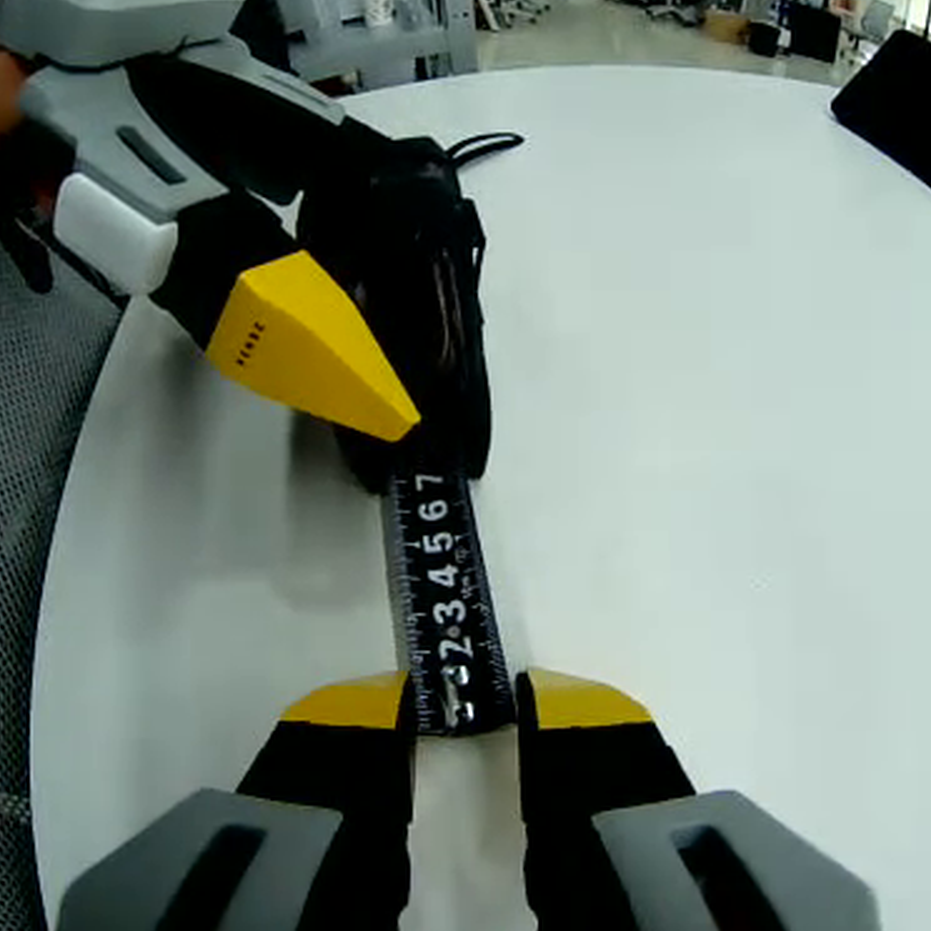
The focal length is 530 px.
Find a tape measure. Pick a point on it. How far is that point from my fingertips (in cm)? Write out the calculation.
Where the fingertips would meet: at (467, 667), depth ≈ 12.5 cm
Tape measure: at (444, 609), depth ≈ 12.3 cm
Forward = object depth − fingertip depth = 12.3 − 12.5 = -0.2 cm
Right of the fingertips ≈ -0.6 cm
Down from the fingertips ≈ -1.7 cm
Straight-line distance = √(forward² + right² + down²) = √((-0.2)² + (-0.6)² + (-1.7)²) = 1.8 cm
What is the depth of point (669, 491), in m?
0.154
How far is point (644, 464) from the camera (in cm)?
16.1
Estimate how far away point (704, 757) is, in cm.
10.6
